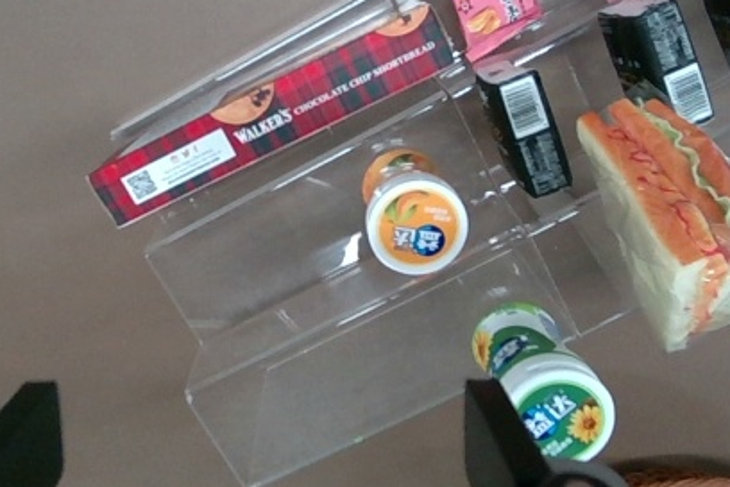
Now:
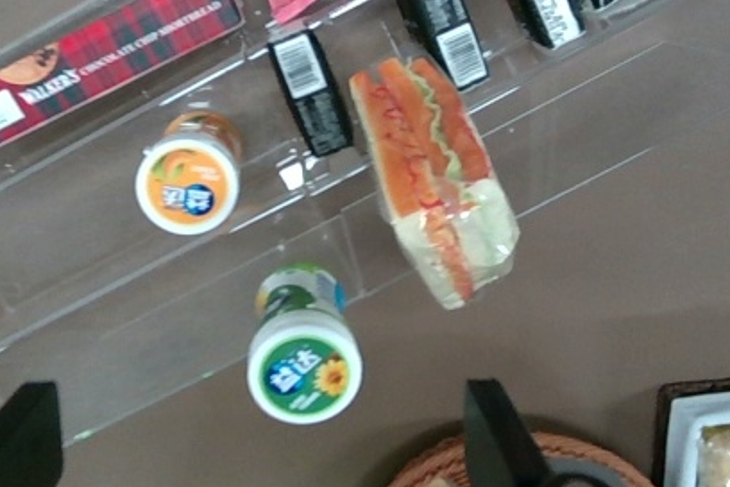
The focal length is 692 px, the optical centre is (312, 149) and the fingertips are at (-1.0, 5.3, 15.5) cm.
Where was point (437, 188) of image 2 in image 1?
[715, 235]
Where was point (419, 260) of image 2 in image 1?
[679, 305]
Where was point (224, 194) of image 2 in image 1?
[454, 235]
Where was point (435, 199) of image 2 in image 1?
[714, 246]
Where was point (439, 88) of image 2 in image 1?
[687, 131]
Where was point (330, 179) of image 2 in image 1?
[548, 220]
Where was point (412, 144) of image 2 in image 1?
[670, 188]
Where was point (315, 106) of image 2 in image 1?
[538, 146]
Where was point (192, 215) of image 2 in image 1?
[421, 256]
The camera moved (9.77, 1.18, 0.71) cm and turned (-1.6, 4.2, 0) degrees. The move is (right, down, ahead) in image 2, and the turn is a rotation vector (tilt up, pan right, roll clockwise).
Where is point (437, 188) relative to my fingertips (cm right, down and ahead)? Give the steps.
Match in image 1: (715, 235)
Lens distortion: small
With the camera's turn undone = (715, 235) rotated by (1.6, -4.2, 0) degrees = (649, 213)
Disparity in x = 649 − 437 = 212 px
Pixels from centre = 649 − 312 = 337 px
Depth = (focal length × move right − pixels from centre × move ahead) / disparity = (692 × 9.77 − 337 × 0.71) / 212 = (6760.84 − 239.27) / 212 = 6521.57 / 212 = 30.8 cm
Right of the camera = (x − centre x) × depth / focal length = (437 − 312) × 30.8 / 692 = 5.6 cm
Down from the camera = (y − centre y) × depth / focal length = (188 − 149) × 30.8 / 692 = 1.7 cm
Offset = (right, down, depth) − fingertips = (5.6, 1.7, 30.8) − (-1.0, 5.3, 15.5) = (6.6, -3.6, 15.3) cm
Between the fingers? no
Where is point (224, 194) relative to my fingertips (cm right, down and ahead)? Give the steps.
Match in image 1: (454, 235)
Lens distortion: small
With the camera's turn undone = (454, 235) rotated by (1.6, -4.2, 0) degrees = (401, 215)
Disparity in x = 401 − 224 = 177 px
Pixels from centre = 401 − 312 = 89 px
Depth = (focal length × move right − pixels from centre × move ahead) / disparity = (692 × 9.77 − 89 × 0.71) / 177 = (6760.84 − 63.19) / 177 = 6697.65 / 177 = 37.8 cm
Right of the camera = (x − centre x) × depth / focal length = (224 − 312) × 37.8 / 692 = -4.8 cm
Down from the camera = (y − centre y) × depth / focal length = (194 − 149) × 37.8 / 692 = 2.5 cm
Offset = (right, down, depth) − fingertips = (-4.8, 2.5, 37.8) − (-1.0, 5.3, 15.5) = (-3.8, -2.8, 22.3) cm
Between the fingers? no
